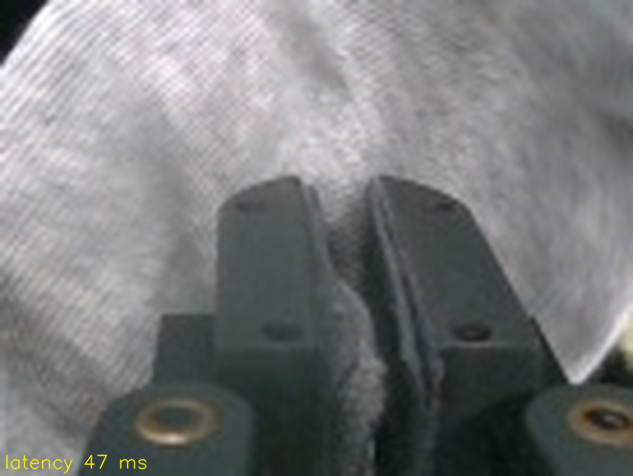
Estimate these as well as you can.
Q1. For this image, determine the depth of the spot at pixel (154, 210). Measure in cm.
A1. 10.0

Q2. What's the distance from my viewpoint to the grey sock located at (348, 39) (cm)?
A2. 10.5

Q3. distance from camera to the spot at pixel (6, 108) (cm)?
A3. 9.1

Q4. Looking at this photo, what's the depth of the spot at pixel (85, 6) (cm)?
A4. 9.3

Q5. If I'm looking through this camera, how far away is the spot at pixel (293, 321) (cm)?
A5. 8.2

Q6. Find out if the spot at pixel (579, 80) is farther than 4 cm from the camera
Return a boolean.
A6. True

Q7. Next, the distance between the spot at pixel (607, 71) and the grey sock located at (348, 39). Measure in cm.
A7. 2.6

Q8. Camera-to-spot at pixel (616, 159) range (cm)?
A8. 10.0

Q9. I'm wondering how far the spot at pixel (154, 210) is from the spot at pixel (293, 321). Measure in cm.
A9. 2.5

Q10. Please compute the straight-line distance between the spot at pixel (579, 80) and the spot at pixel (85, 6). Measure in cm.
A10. 4.9

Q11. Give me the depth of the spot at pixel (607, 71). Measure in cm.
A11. 9.8

